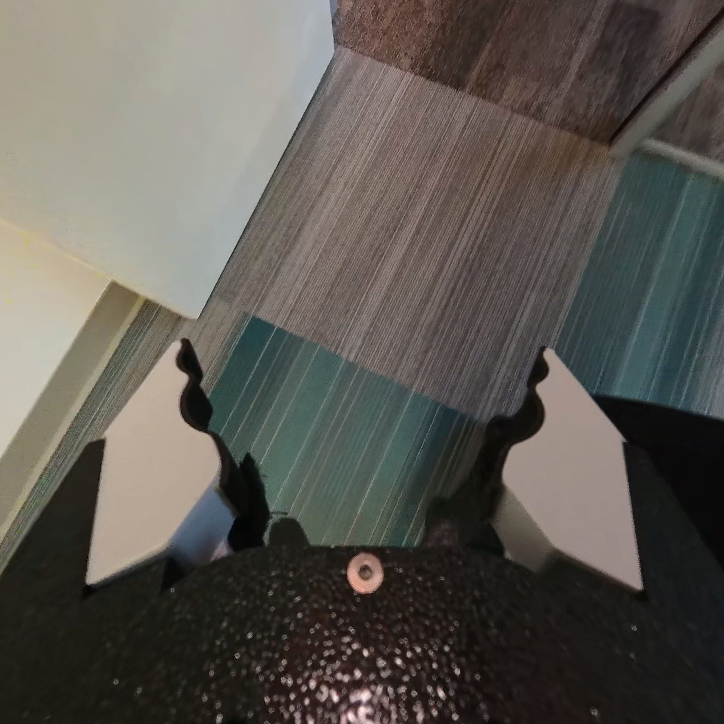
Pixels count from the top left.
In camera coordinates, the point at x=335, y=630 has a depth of four centimetres.
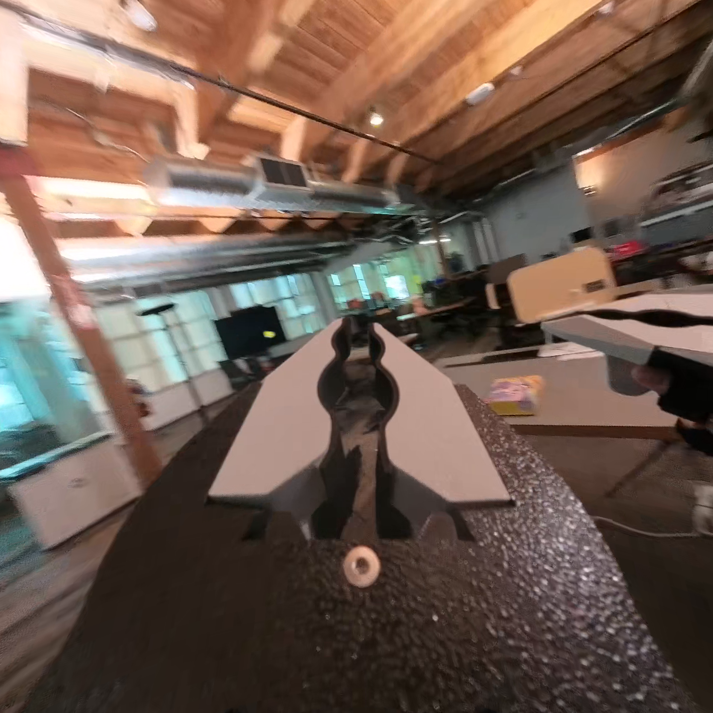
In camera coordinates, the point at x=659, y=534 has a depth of one hundred twenty-two centimetres.
